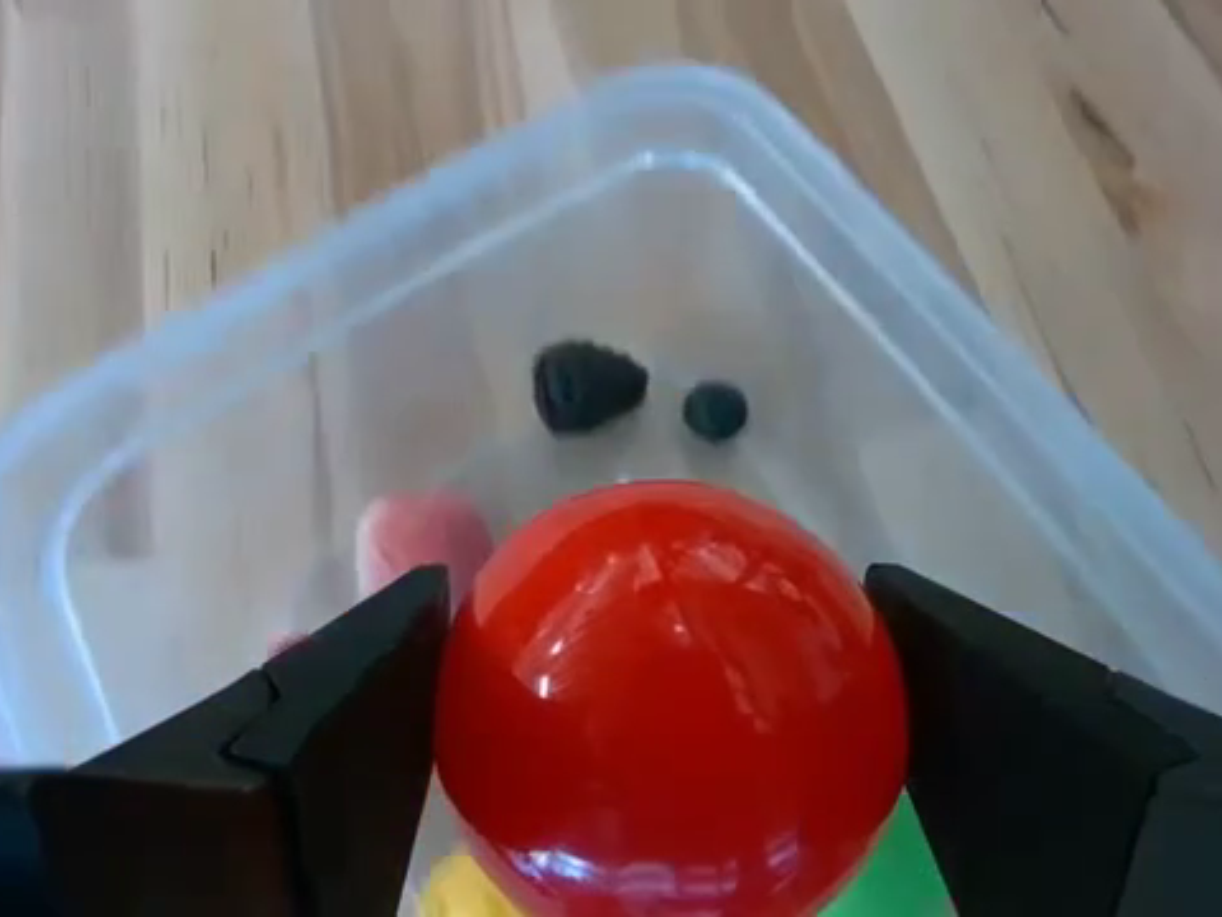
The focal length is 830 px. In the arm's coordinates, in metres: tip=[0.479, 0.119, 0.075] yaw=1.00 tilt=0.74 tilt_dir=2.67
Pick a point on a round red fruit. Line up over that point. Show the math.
Round red fruit: pixel (670, 701)
Where the gripper would land: (675, 610)
Offset right in the image ≈ -0.002 m
Offset up in the image ≈ -0.014 m
Image right, in the arm's axes = (cos(yaw), sin(yaw)) = (cos(1.00), sin(1.00)) = (0.540, 0.841)
Image up, in the arm's axes = (-sin(yaw), cos(yaw)) = (-0.841, 0.540)
Move = offset right * image right + offset up * image up = -0.002 * (0.540, 0.841) + (-0.014) * (-0.841, 0.540) = (0.011, -0.009) m
Goal = tip + move = (0.479, 0.119) + (0.011, -0.009) = (0.490, 0.110) m
Length of the move = sqrt(0.011^2 + (-0.009)^2) = 0.014 m
Lined up before the move (within 0.02 m)? 0.014 < 0.02, so yes
